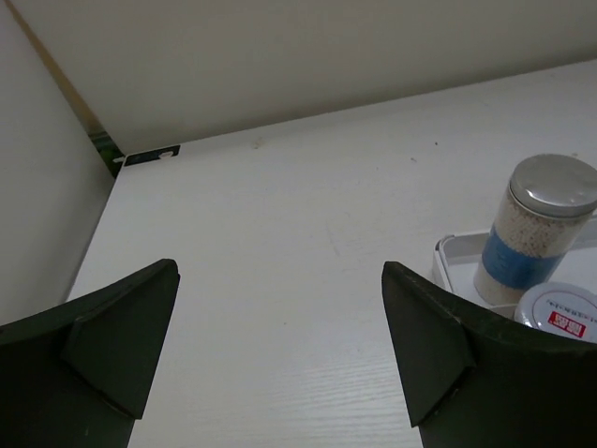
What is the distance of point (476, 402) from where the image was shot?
7.2 cm

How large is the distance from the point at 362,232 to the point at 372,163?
0.445ft

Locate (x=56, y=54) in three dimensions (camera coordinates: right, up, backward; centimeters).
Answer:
(-38.9, 27.2, -58.0)

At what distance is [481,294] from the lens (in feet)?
1.245

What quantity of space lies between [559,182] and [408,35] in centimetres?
42.2

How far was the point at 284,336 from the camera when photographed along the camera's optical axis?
1.315 ft

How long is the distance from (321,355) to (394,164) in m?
0.305

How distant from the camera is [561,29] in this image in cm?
59.8

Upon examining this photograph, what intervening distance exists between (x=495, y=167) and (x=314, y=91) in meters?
0.323

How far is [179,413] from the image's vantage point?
365 mm

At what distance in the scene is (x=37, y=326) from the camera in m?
0.078

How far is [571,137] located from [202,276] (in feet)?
1.770

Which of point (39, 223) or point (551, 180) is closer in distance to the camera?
point (551, 180)

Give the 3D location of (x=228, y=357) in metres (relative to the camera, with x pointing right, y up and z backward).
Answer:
(-0.076, -0.145, -0.396)

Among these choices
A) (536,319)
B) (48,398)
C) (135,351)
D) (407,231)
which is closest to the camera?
(48,398)

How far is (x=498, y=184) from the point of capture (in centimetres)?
48.5

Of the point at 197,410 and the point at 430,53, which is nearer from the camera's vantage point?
the point at 197,410

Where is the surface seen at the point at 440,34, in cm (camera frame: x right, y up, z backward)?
(22.7, 30.4, -59.2)

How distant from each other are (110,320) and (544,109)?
26.17 inches

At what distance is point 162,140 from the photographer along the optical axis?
0.708m

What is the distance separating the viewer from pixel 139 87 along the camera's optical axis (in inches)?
24.72

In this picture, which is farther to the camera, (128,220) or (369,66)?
(369,66)

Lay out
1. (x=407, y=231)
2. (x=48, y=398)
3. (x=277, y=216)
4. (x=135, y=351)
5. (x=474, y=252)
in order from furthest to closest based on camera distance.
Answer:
(x=277, y=216)
(x=407, y=231)
(x=474, y=252)
(x=135, y=351)
(x=48, y=398)
